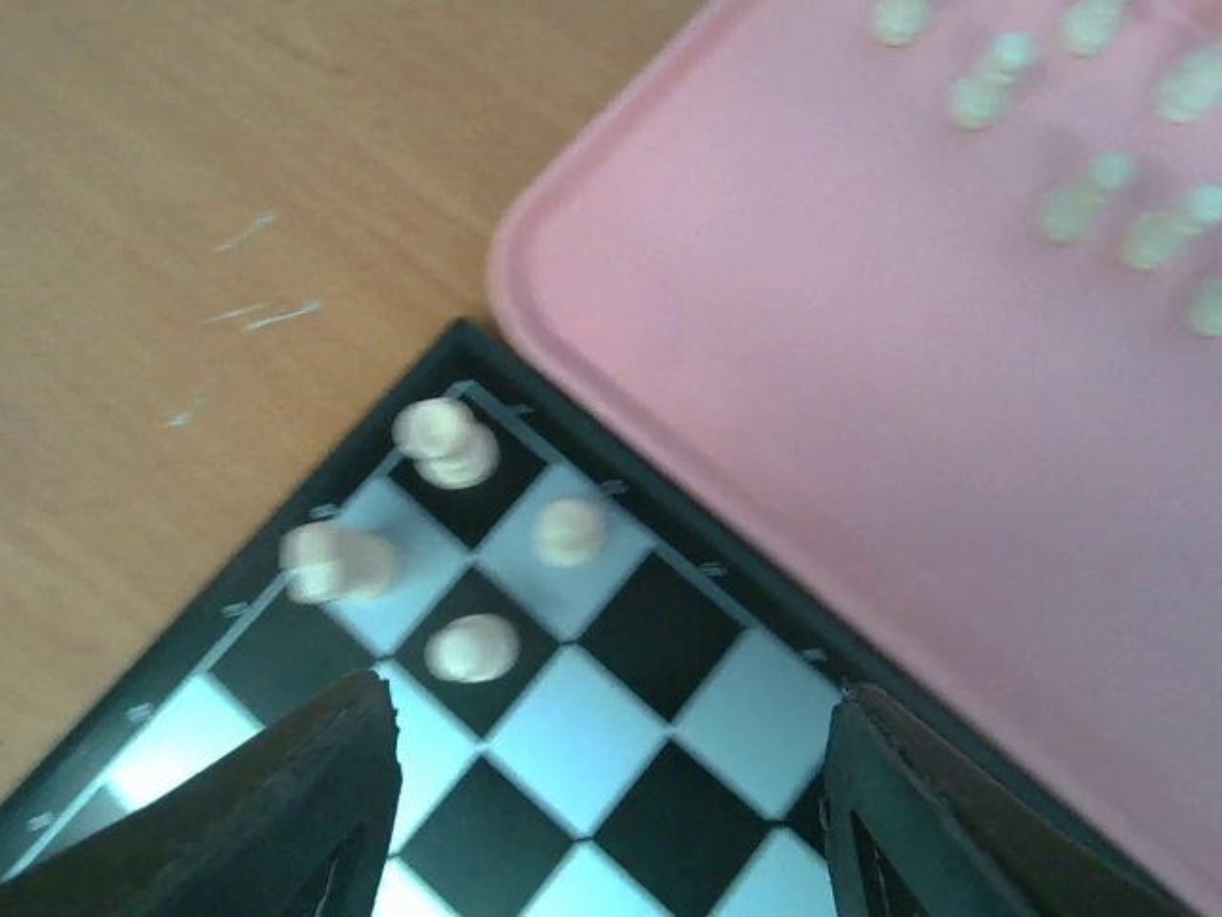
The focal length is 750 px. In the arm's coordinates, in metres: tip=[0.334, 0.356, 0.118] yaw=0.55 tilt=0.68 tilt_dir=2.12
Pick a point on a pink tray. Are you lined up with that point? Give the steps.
Pink tray: at (791, 277)
Going straight down, the gripper lands at: (621, 680)
Error right in the picture ≈ 0.048 m
Error up in the picture ≈ 0.111 m
Picture right, in the arm's axes = (cos(yaw), sin(yaw)) = (cos(0.55), sin(0.55)) = (0.853, 0.523)
Picture up, in the arm's axes = (-sin(yaw), cos(yaw)) = (-0.523, 0.853)
Move = error right · picture right + error up · picture up = 0.048 · (0.853, 0.523) + 0.111 · (-0.523, 0.853) = (-0.017, 0.120) m
New position = tip + move = (0.334, 0.356) + (-0.017, 0.120) = (0.317, 0.476) m
Length of the move = √((-0.017)² + 0.120²) = 0.121 m
Lined up (within 0.02 m)? 0.121 ≥ 0.02, so no
